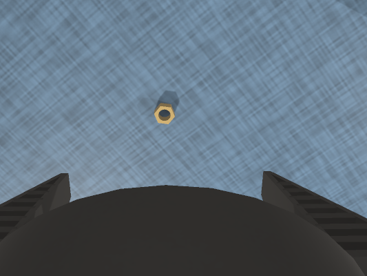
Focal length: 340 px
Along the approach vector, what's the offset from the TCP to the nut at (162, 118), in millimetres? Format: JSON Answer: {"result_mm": 67}
